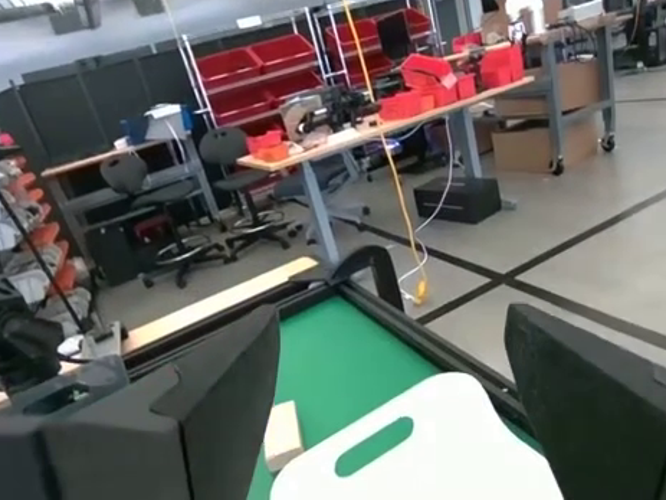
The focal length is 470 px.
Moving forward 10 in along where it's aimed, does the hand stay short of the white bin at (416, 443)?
No.
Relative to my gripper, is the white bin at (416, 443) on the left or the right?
right
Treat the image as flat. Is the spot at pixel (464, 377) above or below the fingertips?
Below.
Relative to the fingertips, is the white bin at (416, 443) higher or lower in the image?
Lower.
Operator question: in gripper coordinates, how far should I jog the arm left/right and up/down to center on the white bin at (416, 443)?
1.3 in right and 6.4 in down.
